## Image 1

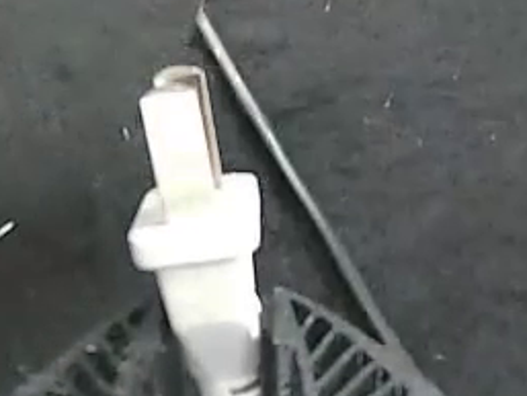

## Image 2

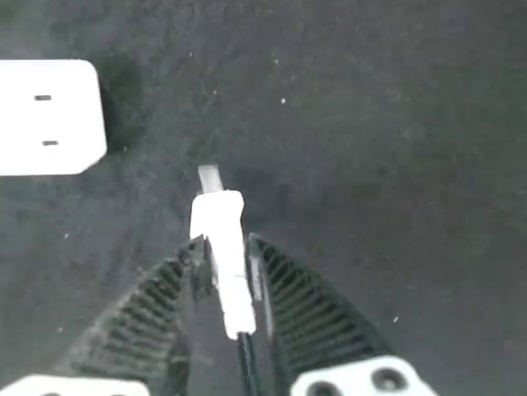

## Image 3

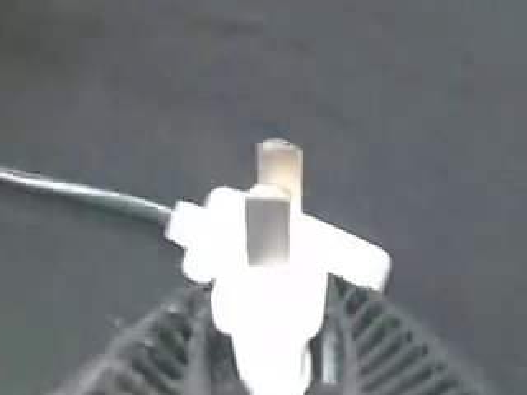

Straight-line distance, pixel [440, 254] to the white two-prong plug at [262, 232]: 13.8 cm.
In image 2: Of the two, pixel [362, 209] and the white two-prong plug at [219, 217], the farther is pixel [362, 209].
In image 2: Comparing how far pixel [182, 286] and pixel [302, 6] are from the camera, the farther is pixel [302, 6].
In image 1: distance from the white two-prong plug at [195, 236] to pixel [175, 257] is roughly 0.4 cm
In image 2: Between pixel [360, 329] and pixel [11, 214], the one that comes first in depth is pixel [360, 329].
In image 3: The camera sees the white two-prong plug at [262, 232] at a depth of 11.5 cm.
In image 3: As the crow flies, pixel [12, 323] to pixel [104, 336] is 2.4 cm.
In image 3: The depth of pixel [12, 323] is 21.1 cm.
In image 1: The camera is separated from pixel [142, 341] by 11.6 cm.
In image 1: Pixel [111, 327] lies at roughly 11.9 cm from the camera.
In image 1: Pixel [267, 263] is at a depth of 18.0 cm.
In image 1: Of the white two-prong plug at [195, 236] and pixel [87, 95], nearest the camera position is the white two-prong plug at [195, 236].
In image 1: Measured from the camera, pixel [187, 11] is 20.3 cm away.
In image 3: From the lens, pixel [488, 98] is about 24.8 cm away.
